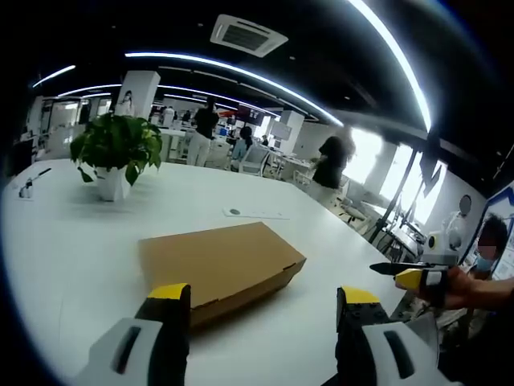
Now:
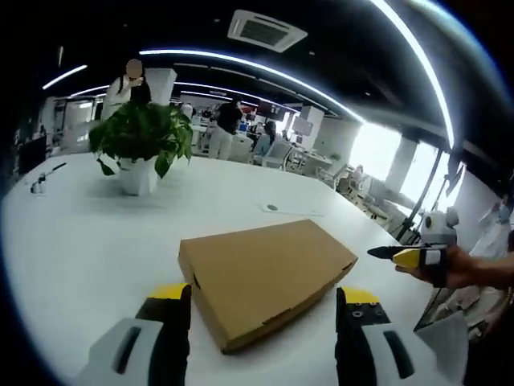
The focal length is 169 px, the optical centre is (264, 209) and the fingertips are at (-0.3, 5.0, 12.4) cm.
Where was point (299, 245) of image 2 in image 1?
[243, 245]
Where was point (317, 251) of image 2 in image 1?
[261, 251]
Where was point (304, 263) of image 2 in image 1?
[245, 261]
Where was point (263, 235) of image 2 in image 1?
[210, 236]
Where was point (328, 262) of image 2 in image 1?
[272, 262]
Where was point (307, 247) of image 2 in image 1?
[251, 247]
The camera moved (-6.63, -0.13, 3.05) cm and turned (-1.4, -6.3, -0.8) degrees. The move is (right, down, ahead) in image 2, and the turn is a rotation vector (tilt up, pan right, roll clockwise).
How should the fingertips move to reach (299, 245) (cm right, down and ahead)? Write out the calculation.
In image 1: (243, 245)
Lens distortion: small
Corrected for the turn = (243, 245) rotated by (1.4, 6.3, 0.8) degrees = (261, 240)
Parallax in x = 261 - 299 = -38 px
Pixels from centre = 261 - 264 = -3 px
Depth = (focal length * move right - pixels from centre * move ahead) / parallax = (169 * (-6.63) - (-3) * 3.05) / (-38) = (-1120.47 - (-9.15)) / (-38) = -1111.32 / (-38) = 29.2 cm
Right of the camera: about 6.1 cm
Down from the camera: about 6.4 cm
Offset = (right, down, depth) - fingertips = (6.1, 6.4, 29.2) - (-0.3, 5.0, 12.4) = (6.4, 1.4, 16.8) cm
Between the fingers? no
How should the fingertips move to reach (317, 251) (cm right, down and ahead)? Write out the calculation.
In image 1: (261, 251)
Lens distortion: too large to triangulate
Depth by eye: about 28.9 cm
Right of the camera: about 9.6 cm
Down from the camera: about 7.5 cm
Offset = (right, down, depth) - fingertips = (9.6, 7.5, 28.9) - (-0.3, 5.0, 12.4) = (9.9, 2.5, 16.5) cm
Between the fingers? no
